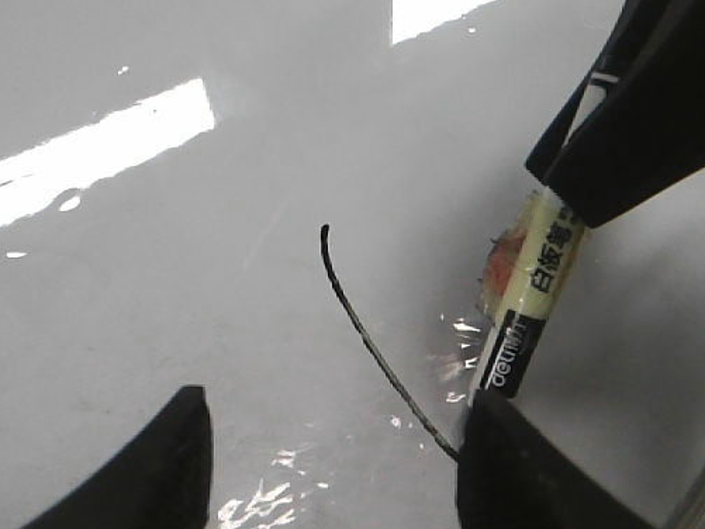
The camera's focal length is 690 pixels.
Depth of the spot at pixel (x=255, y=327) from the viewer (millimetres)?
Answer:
224 millimetres.
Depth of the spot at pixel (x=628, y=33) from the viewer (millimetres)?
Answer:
208 millimetres.
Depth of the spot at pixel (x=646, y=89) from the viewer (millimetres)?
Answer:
174 millimetres.
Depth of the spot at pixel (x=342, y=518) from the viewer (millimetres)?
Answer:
210 millimetres.
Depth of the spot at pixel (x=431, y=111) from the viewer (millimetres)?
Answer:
295 millimetres.
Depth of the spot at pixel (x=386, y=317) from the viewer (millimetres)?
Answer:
245 millimetres.
